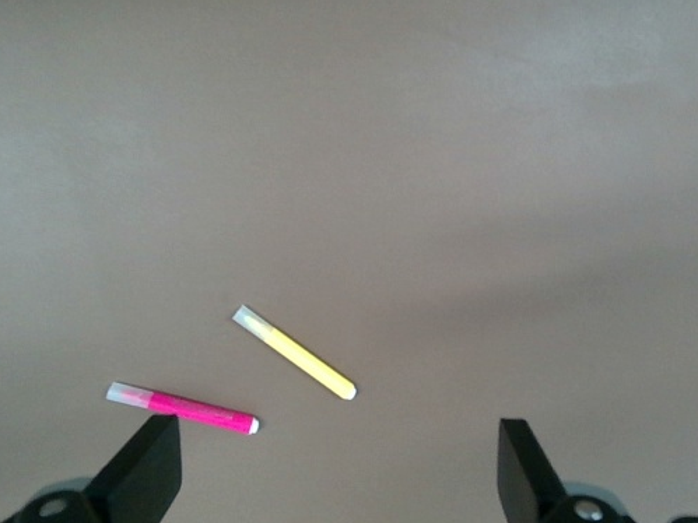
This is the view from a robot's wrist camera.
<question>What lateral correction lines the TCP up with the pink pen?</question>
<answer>17.7 cm left</answer>
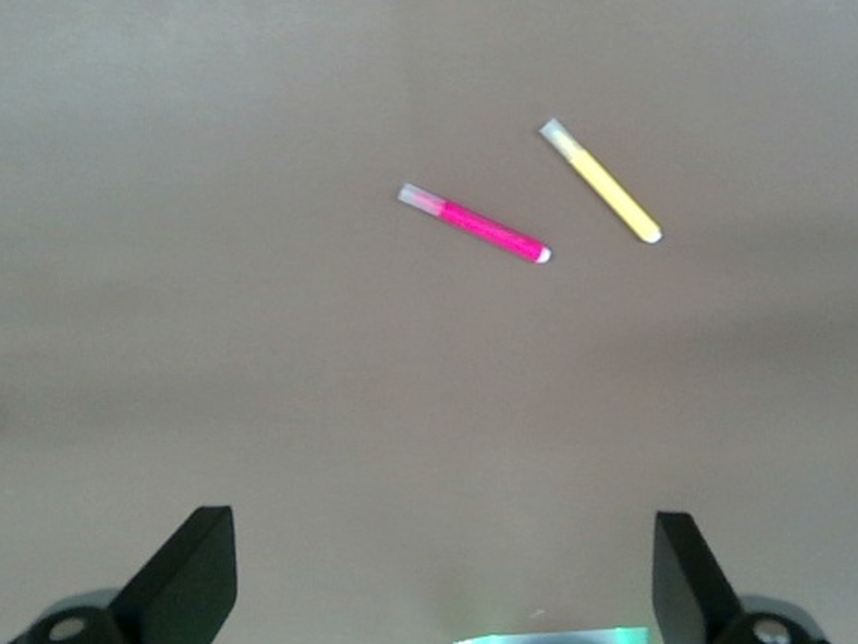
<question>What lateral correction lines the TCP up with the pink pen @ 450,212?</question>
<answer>2.5 cm left</answer>
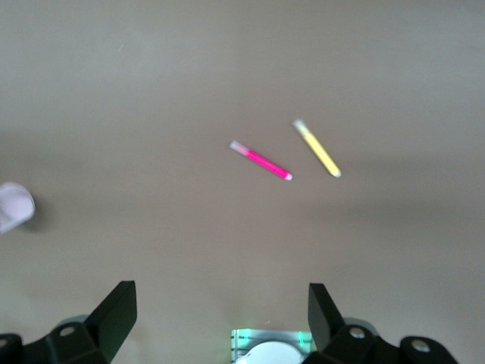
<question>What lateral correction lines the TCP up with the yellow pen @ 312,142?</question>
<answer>14.3 cm right</answer>
